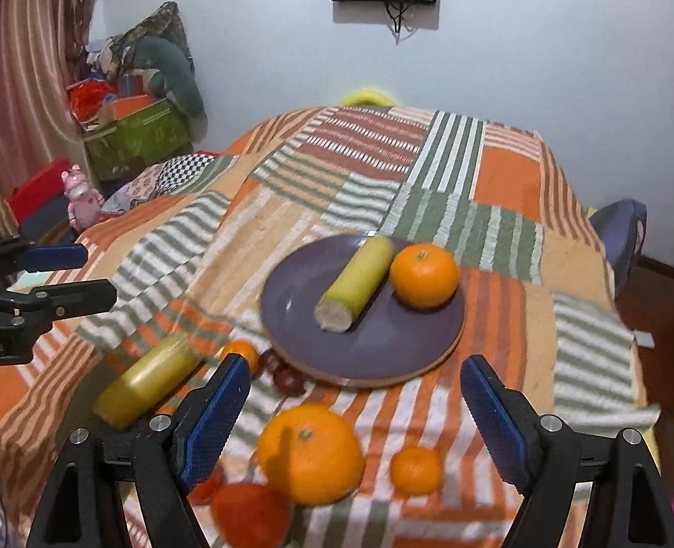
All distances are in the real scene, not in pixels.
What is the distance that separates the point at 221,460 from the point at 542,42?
4.666ft

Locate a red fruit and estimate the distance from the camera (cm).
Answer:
[251,516], 12.9 cm

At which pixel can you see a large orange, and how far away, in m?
(312,456), 0.153 m

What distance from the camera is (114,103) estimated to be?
0.966 m

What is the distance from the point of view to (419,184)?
0.443 meters

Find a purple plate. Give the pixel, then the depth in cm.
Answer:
(388, 344), 25.7 cm

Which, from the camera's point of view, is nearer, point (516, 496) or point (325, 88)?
point (516, 496)

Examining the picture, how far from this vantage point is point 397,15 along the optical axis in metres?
0.868

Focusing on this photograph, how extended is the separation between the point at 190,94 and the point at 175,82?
0.344 ft

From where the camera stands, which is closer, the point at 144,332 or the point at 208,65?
the point at 144,332

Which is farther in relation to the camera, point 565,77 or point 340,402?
point 565,77

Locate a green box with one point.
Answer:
[135, 142]

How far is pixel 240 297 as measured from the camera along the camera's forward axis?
30.6 centimetres

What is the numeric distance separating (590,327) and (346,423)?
0.280 meters

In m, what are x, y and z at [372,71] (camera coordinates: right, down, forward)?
(0.133, -0.819, 1.068)

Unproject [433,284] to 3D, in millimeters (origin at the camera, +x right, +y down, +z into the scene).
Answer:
(84, 9, 266)

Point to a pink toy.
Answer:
(82, 197)

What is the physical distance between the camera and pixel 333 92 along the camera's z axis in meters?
1.178

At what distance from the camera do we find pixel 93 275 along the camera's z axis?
1.057ft

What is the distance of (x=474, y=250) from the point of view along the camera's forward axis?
0.368 metres

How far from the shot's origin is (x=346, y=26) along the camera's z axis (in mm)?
955

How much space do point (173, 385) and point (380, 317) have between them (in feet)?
0.638
